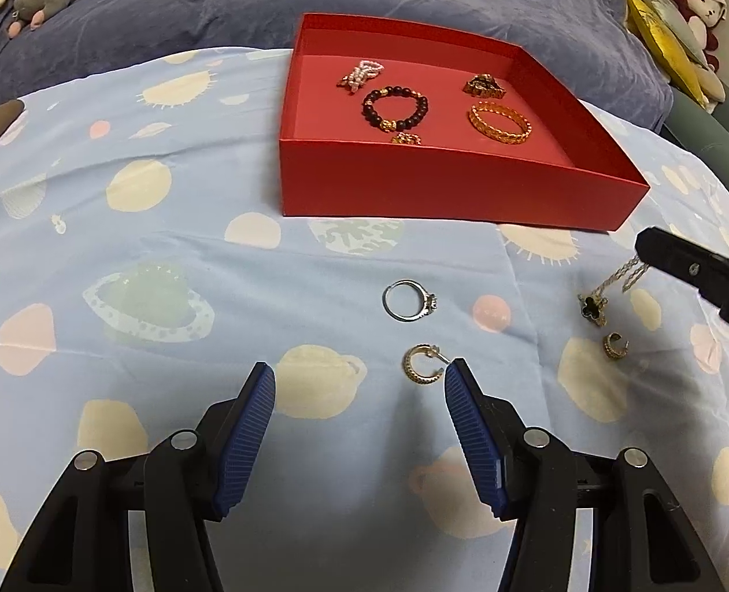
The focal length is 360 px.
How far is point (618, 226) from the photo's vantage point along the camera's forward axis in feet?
0.70

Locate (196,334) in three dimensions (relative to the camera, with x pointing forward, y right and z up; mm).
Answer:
(141, -72, -17)

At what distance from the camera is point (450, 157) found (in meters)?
0.16

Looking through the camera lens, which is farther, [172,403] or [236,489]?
[172,403]

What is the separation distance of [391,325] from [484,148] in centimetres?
17.5

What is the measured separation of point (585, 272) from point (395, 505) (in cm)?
17.9

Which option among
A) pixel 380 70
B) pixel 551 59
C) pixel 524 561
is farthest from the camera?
pixel 551 59

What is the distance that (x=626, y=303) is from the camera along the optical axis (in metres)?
0.19

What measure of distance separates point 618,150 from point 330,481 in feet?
0.92

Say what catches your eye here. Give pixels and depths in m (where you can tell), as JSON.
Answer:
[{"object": "gold bangle", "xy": [500, 122]}, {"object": "bead bracelet", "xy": [396, 107]}, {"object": "light blue patterned cloth", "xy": [129, 251], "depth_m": 0.156}, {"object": "gold chain necklace", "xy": [627, 275]}, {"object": "red tray", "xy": [452, 193], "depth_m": 0.180}, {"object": "silver ring", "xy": [409, 300]}]

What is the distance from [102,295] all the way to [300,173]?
11.5 cm

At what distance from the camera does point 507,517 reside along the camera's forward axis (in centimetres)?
6.5

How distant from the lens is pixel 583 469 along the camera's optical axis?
6.8 cm

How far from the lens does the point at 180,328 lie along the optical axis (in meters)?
0.14

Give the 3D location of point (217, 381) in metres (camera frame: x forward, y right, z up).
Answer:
(0.133, -0.059, -0.035)

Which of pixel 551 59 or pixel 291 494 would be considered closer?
pixel 291 494

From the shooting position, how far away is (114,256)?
153 millimetres

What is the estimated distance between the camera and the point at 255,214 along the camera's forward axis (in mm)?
182
